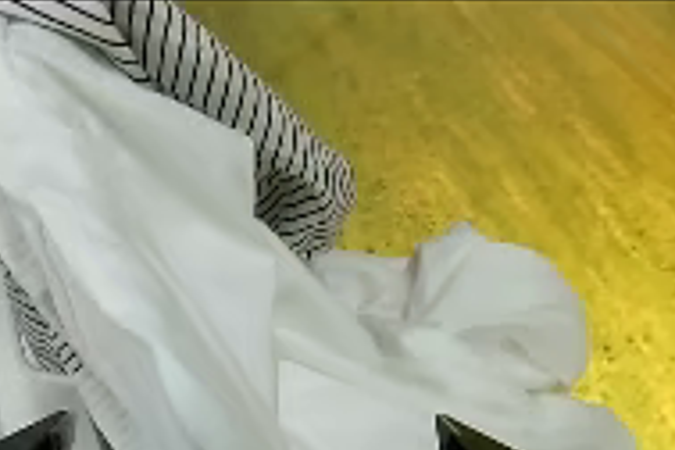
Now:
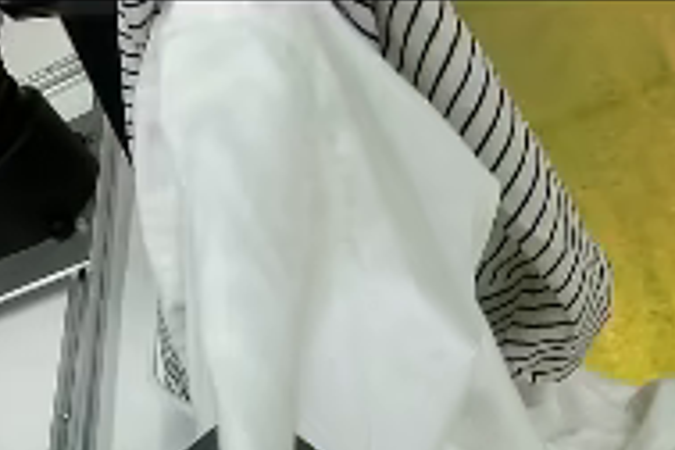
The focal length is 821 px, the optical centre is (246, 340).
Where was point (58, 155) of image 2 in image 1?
out of view
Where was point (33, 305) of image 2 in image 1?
out of view
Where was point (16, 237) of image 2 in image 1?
out of view
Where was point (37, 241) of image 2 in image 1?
out of view
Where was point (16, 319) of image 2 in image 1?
out of view
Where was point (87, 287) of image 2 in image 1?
out of view
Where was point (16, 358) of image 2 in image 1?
out of view
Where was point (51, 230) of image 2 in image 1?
out of view
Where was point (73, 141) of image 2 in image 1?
out of view
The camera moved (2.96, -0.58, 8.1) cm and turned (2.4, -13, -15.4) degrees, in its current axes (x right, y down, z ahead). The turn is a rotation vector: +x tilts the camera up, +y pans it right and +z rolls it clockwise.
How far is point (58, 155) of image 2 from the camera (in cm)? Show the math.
Match in image 1: out of view, so can't triangulate
Depth ~ 58.4 cm
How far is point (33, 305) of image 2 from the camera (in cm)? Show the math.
Match in image 1: out of view, so can't triangulate
Depth ~ 57.8 cm
